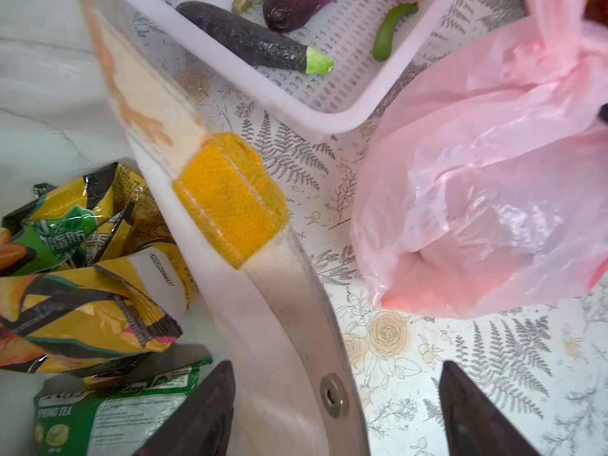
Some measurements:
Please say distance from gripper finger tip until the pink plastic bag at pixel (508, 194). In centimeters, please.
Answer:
13.2 cm
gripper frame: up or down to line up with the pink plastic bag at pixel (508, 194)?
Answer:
up
